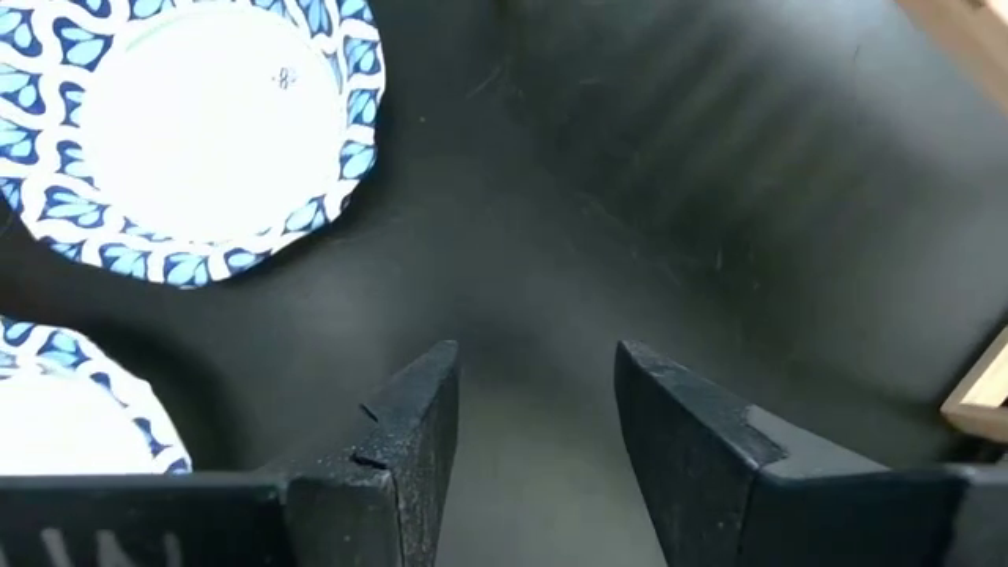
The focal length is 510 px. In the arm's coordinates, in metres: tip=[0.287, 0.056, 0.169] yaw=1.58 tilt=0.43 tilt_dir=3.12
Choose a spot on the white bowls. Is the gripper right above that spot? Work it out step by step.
White bowls: at (205, 128)
Spot straight below the gripper: (518, 335)
Error right in the image ≈ -0.171 m
Error up in the image ≈ 0.112 m
Image right, in the arm's axes = (cos(yaw), sin(yaw)) = (cos(1.58), sin(1.58)) = (-0.009, 1.000)
Image up, in the arm's axes = (-sin(yaw), cos(yaw)) = (-1.000, -0.009)
Move = error right * image right + error up * image up = -0.171 * (-0.009, 1.000) + 0.112 * (-1.000, -0.009) = (-0.110, -0.172) m
Target = tip + move = (0.287, 0.056) + (-0.110, -0.172) = (0.177, -0.116) m
Length of the move = sqrt((-0.110)^2 + (-0.172)^2) = 0.204 m
Lined up (within 0.02 m)? 0.204 >= 0.02, so no
